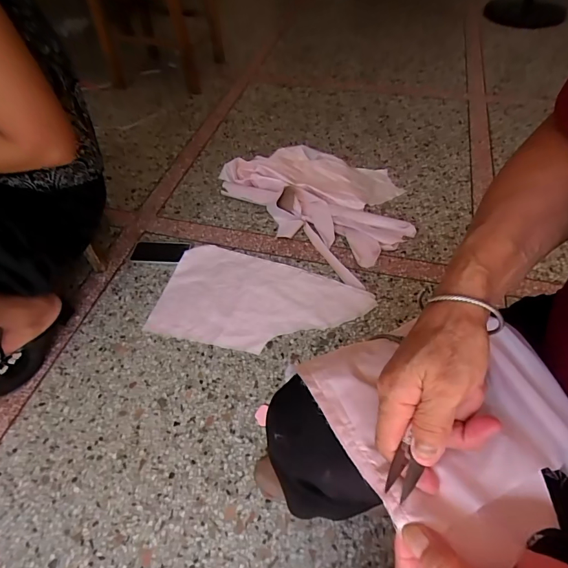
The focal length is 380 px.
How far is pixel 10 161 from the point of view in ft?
2.044

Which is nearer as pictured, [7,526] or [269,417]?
[269,417]

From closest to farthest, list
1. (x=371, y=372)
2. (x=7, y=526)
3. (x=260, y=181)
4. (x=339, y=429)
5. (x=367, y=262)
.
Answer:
(x=339, y=429) → (x=371, y=372) → (x=7, y=526) → (x=367, y=262) → (x=260, y=181)

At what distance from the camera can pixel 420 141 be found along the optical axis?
135.6 centimetres

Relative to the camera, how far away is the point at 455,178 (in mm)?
1218

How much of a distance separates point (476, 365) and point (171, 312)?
806 millimetres

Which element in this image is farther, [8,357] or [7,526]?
[8,357]

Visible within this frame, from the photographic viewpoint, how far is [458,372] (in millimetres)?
247

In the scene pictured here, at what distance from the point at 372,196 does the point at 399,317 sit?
42.3cm

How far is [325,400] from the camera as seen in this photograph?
329 millimetres

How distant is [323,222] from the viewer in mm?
1099

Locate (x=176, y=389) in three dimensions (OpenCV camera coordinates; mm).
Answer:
(-231, 228, 823)

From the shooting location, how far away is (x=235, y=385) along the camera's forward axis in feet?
2.713

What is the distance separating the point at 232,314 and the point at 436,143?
0.974 meters

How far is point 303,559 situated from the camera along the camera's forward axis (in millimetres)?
636

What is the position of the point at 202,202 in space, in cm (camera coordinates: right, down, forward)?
(-25.4, -25.6, 119.3)

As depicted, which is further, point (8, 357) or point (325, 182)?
point (325, 182)

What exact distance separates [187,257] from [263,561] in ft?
2.326

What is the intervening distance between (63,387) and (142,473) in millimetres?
272

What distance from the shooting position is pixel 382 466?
278 millimetres

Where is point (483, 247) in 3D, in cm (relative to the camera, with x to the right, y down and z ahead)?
(15.1, -2.8, 28.8)

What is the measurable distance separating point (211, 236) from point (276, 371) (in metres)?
0.461

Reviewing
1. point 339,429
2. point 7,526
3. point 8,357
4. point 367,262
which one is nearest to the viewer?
point 339,429
